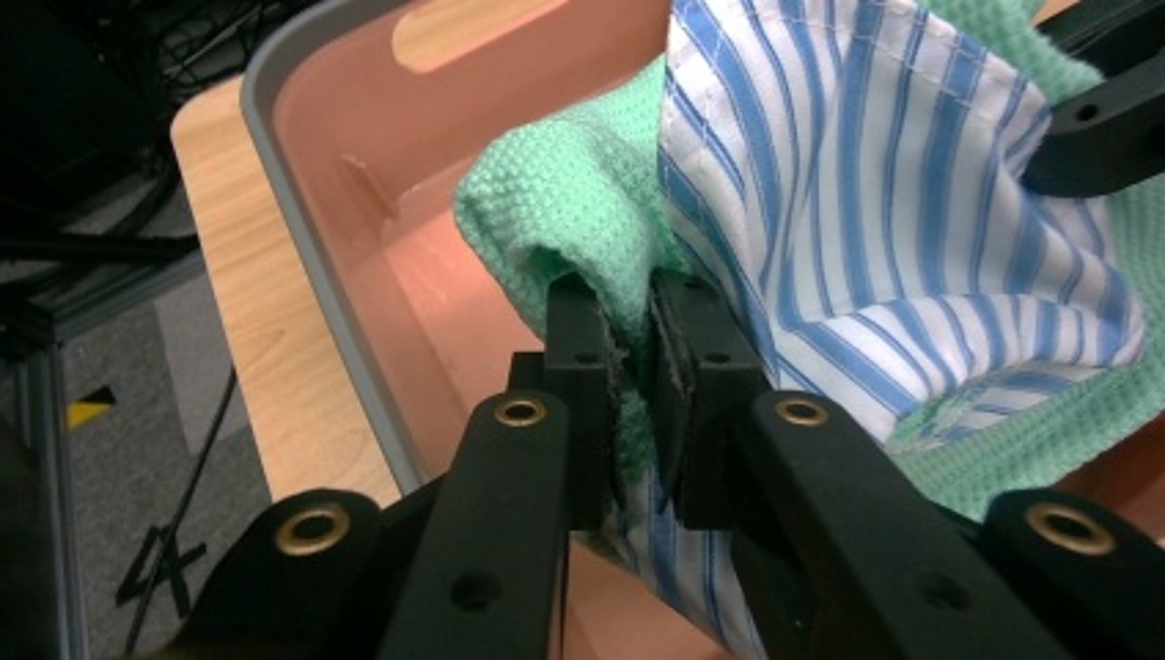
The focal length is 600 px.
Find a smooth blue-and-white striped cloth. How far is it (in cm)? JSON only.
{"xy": [924, 284], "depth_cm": 11.4}
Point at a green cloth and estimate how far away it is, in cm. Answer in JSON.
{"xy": [559, 199], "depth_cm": 9.6}
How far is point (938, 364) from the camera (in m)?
0.103
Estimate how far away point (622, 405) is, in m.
0.100
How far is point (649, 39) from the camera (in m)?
0.281
